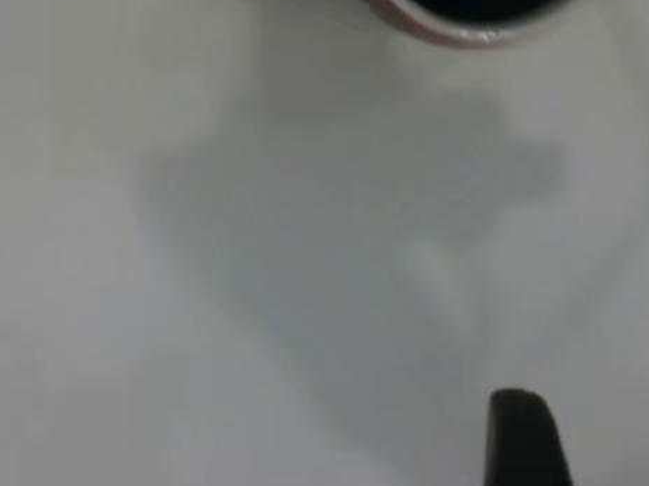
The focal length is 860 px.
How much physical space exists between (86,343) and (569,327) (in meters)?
0.208

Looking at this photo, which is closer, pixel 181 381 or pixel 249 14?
pixel 249 14

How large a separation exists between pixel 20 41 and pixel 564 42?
210 mm

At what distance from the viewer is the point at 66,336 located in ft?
1.244

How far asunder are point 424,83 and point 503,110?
0.033 meters

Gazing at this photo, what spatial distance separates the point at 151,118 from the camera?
350 mm

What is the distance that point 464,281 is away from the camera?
0.362 meters

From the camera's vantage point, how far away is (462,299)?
1.196ft

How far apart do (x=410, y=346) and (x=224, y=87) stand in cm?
13.4

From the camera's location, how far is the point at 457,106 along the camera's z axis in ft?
1.119

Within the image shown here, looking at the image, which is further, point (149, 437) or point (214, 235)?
point (149, 437)

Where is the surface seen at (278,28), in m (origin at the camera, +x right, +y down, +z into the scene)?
(-0.017, -0.083, 0.337)

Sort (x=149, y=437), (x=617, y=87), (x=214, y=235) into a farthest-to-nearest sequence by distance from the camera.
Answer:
(x=149, y=437) → (x=214, y=235) → (x=617, y=87)

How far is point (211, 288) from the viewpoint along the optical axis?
0.369 metres

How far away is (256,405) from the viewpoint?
38.4 cm

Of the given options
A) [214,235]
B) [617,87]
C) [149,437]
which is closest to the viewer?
[617,87]

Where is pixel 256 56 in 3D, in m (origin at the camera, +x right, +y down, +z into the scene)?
(-0.026, -0.073, 0.341)

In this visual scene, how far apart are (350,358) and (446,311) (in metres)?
0.047

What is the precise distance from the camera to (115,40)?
0.343 meters

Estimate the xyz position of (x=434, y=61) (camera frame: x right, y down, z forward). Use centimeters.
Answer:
(4.3, -7.1, 33.7)

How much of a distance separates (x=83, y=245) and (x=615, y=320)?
22.7 centimetres

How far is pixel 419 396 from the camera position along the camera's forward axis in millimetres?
379

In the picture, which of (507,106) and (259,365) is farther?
(259,365)
